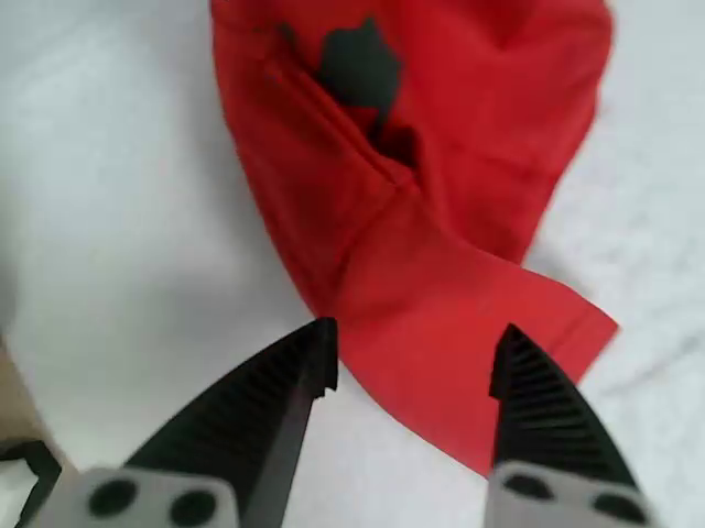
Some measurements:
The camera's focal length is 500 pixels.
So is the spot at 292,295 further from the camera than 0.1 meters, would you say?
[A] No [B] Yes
B
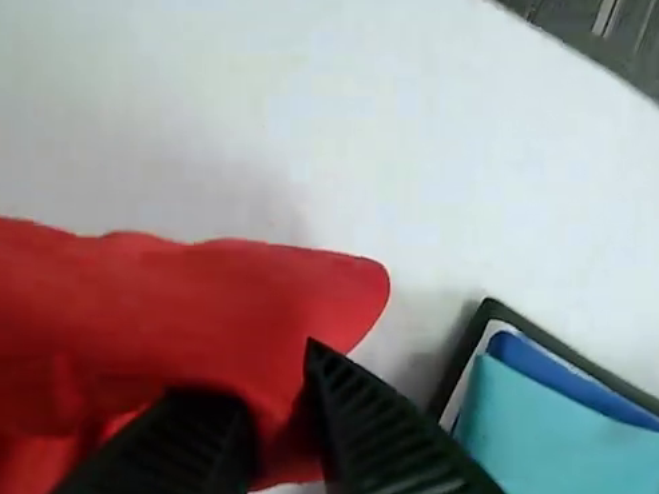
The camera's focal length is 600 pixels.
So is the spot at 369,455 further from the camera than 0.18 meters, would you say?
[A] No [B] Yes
A
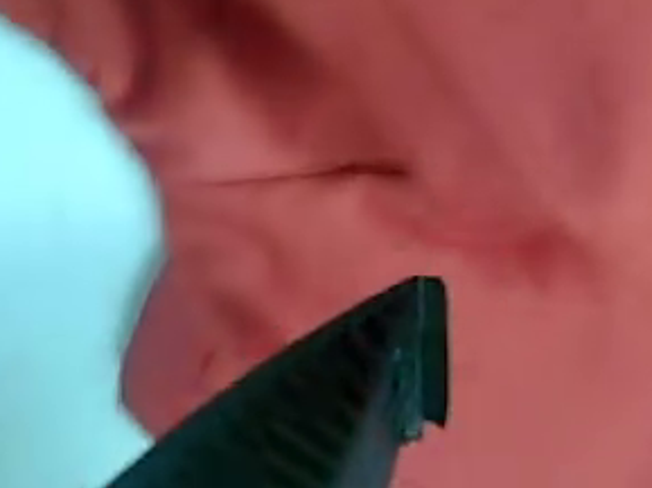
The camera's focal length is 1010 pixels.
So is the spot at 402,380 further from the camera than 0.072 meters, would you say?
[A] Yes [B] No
A
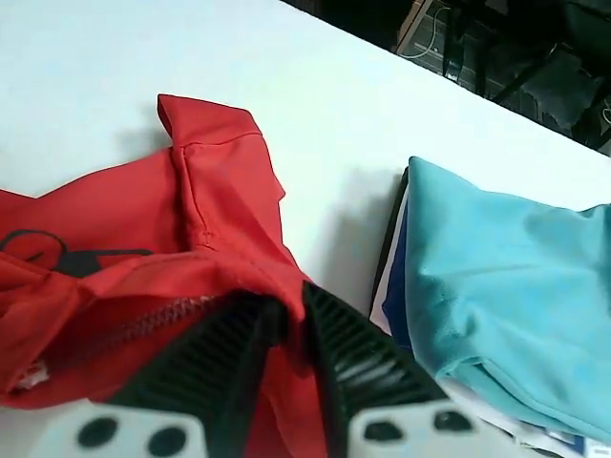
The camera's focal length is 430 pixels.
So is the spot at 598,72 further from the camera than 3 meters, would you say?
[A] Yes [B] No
B
